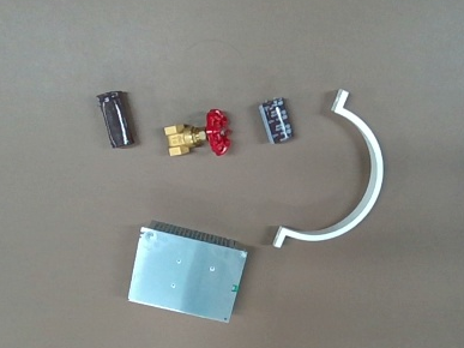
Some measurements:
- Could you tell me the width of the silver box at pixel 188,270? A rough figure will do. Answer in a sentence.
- The silver box at pixel 188,270 is approximately 13cm in width.
